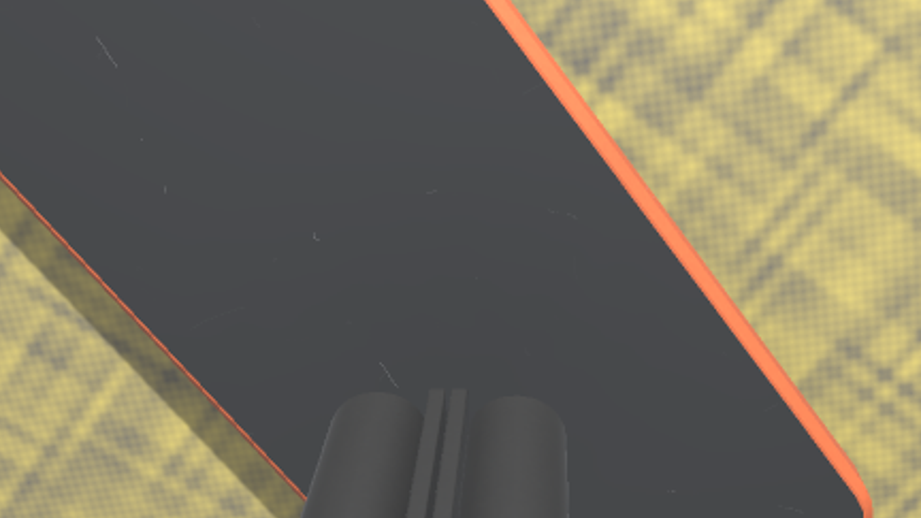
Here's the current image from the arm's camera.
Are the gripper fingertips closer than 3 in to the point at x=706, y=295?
Yes
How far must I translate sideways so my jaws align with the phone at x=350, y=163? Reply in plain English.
Seen from the wrist camera, the phone at x=350, y=163 is offset from the fingertips by 1.6 cm left.
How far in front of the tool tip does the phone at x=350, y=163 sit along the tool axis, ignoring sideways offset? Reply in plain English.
Along the tool axis, the phone at x=350, y=163 sits beyond the tool tip by 2.7 cm.
